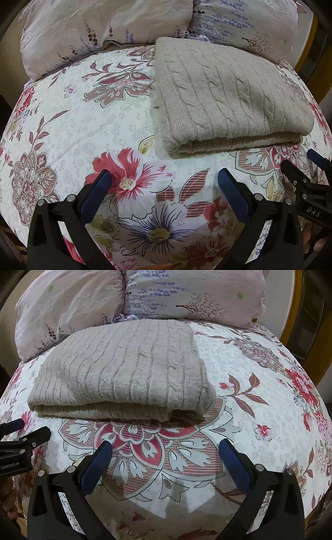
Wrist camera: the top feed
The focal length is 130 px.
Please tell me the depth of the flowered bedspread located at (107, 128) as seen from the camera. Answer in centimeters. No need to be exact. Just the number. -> 12
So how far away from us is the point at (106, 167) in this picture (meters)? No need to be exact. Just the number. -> 0.10
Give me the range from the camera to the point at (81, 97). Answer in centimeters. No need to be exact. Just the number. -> 15
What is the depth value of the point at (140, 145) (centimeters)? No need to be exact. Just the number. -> 12
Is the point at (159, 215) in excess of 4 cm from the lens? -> yep
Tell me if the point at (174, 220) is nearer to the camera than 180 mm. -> yep
